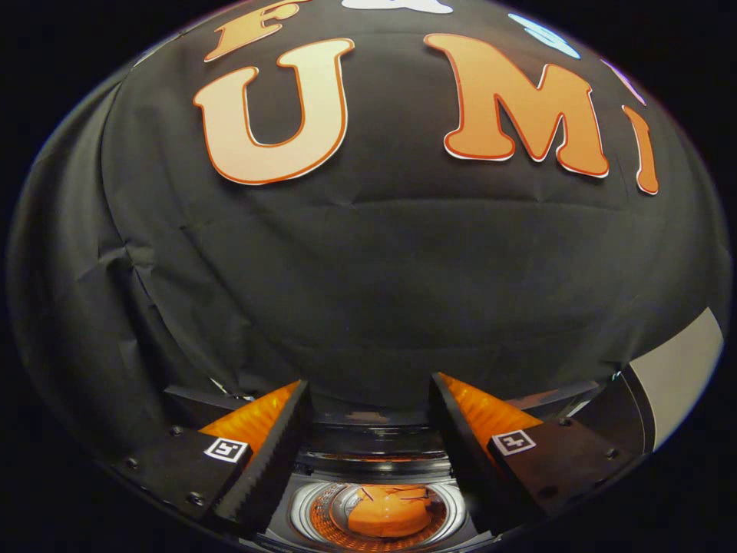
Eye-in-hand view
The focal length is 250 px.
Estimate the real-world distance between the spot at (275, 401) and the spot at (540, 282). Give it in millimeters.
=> 493 millimeters.
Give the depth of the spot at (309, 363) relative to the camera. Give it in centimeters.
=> 59 centimeters.
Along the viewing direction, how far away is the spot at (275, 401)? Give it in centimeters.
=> 11 centimeters.
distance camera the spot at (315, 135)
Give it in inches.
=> 13 inches.
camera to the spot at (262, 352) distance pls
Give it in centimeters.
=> 60 centimeters.
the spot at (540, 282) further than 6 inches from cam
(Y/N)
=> Y.
